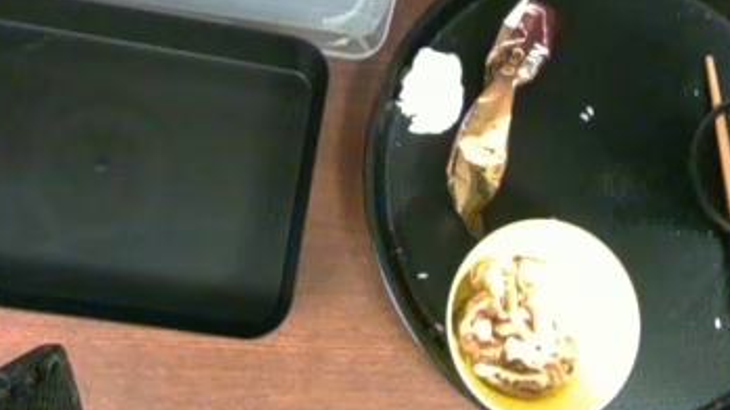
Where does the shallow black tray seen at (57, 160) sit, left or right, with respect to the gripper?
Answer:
My answer: left.
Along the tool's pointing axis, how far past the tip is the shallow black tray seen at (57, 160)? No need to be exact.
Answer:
It's 12 inches.
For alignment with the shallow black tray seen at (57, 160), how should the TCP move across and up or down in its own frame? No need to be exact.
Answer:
Move 9 inches left and 5 inches down.
